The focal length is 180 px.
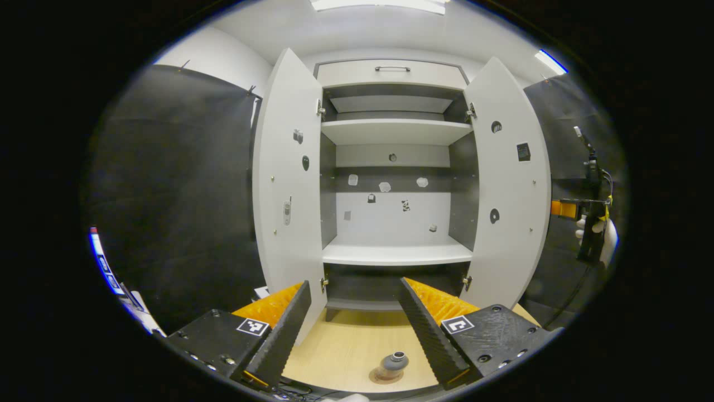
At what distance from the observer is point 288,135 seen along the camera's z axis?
29.6 centimetres

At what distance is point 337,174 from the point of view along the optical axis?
71.3cm

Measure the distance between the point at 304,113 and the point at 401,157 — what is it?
0.447 metres

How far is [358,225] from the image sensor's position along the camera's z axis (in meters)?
0.723

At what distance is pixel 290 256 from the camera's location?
12.09 inches

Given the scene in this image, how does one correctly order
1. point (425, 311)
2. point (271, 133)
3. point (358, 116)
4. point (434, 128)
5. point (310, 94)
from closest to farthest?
point (425, 311), point (271, 133), point (310, 94), point (434, 128), point (358, 116)

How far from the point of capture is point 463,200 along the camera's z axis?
20.83 inches

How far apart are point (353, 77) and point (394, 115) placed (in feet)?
0.949

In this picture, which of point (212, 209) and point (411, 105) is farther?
point (212, 209)

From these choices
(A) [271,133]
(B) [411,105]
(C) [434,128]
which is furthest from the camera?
(B) [411,105]

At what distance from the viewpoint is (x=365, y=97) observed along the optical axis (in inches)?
20.86

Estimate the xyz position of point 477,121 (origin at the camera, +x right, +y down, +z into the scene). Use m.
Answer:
(0.339, -0.258, 0.365)

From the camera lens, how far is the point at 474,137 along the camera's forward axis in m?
0.413

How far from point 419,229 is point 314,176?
0.489 m

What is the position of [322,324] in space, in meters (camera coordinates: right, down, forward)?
(-0.123, 0.505, 0.503)

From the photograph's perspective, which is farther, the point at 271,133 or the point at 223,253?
the point at 223,253

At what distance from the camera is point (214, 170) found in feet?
2.295

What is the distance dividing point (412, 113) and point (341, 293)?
0.849 m

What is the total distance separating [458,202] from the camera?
1.884 ft

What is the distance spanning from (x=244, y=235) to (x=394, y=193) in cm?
88.3

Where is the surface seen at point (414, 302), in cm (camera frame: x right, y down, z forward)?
(4.1, 8.0, 10.3)

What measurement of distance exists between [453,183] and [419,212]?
7.51 inches

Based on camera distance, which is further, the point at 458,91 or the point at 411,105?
the point at 411,105
